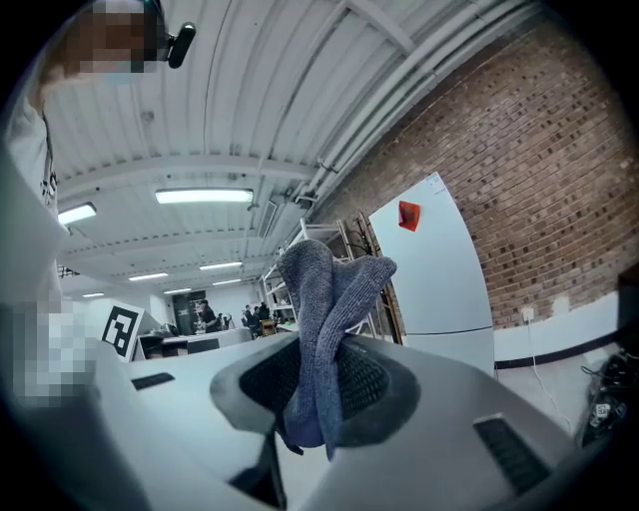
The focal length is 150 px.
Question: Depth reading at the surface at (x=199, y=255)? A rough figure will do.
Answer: Its depth is about 12 ft.

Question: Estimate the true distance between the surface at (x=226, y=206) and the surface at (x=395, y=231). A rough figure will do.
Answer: approx 9 ft

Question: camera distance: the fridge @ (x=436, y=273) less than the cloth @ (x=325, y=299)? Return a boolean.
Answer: False

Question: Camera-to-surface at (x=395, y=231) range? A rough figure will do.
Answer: It's 3 ft away.

